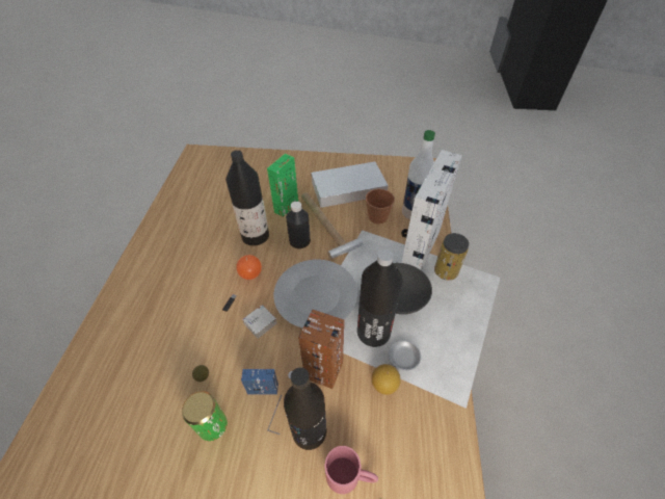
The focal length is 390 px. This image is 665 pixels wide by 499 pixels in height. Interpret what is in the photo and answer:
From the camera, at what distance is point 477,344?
0.988m

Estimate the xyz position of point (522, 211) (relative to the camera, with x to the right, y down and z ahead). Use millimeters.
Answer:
(1052, -210, 2166)

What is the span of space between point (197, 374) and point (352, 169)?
2.734ft

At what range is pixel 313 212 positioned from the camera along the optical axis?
1.288 meters

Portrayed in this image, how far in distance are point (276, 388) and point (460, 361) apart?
45.0 centimetres

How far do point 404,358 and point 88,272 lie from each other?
65.81 inches

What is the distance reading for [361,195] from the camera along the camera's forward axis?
1.325 metres

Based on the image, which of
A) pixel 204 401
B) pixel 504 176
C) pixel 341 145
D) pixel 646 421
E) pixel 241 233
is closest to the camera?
pixel 204 401

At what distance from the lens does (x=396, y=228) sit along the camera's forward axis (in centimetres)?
125.4

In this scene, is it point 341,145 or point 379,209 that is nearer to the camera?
point 379,209

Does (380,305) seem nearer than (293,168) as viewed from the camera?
Yes

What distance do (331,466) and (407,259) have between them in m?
0.544

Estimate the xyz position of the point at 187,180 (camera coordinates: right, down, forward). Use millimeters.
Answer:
(-526, -251, 1416)

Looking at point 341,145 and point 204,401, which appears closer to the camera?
point 204,401

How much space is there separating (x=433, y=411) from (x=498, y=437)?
2.352 feet

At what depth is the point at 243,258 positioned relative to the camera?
109.5cm

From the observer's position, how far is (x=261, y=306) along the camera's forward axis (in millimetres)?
1036

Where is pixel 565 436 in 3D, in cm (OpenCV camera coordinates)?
(84.4, 67.5, 141.3)

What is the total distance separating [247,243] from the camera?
120.7 centimetres

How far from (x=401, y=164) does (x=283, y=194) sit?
0.498 m

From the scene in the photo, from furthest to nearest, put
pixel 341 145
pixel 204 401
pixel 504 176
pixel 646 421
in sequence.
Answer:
pixel 341 145 > pixel 504 176 > pixel 646 421 > pixel 204 401

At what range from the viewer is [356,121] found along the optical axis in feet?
9.085

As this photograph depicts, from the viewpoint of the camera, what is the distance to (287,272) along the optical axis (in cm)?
111.9
